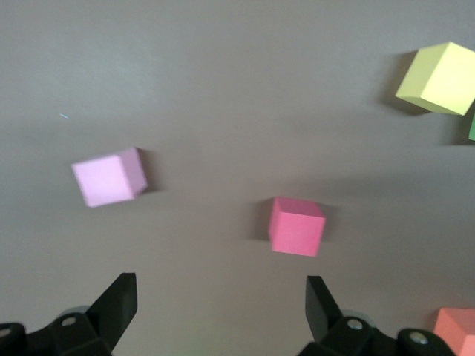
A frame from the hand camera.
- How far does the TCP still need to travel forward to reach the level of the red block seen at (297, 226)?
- 8.6 in
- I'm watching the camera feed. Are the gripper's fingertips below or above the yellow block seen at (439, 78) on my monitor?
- below
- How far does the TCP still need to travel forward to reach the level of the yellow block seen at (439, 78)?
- 6.9 in
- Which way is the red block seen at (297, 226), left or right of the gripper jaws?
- right
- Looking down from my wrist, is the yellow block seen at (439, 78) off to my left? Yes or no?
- no
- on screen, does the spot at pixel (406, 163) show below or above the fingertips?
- above
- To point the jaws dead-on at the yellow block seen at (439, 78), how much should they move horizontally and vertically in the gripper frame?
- right: 9.4 in, then up: 6.5 in
